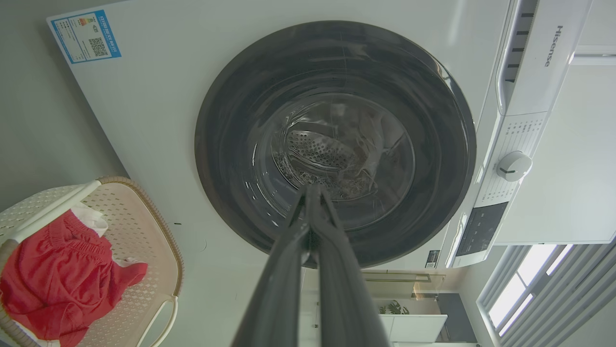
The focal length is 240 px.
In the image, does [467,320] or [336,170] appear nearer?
[336,170]

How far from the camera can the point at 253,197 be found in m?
0.477

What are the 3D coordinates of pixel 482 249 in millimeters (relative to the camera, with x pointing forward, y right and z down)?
(582, 451, 196)

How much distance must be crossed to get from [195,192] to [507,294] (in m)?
3.347

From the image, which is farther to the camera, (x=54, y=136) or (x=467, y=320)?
(x=467, y=320)

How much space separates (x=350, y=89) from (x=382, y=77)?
0.049m

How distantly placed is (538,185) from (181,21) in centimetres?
78.0

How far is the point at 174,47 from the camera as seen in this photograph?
14.35 inches

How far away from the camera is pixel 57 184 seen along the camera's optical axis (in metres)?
0.390

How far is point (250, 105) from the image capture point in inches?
15.04

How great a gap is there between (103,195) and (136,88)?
0.629 ft

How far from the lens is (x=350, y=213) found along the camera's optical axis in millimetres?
517

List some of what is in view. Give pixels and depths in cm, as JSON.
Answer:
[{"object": "basket", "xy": [139, 226], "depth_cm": 43.6}]

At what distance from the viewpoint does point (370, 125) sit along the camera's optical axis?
0.406 m

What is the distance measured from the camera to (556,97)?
0.373m

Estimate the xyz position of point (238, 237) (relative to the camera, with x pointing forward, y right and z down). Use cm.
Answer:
(55.7, -16.6, 15.5)

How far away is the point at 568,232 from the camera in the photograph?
1.871 feet

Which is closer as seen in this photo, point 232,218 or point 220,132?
point 220,132
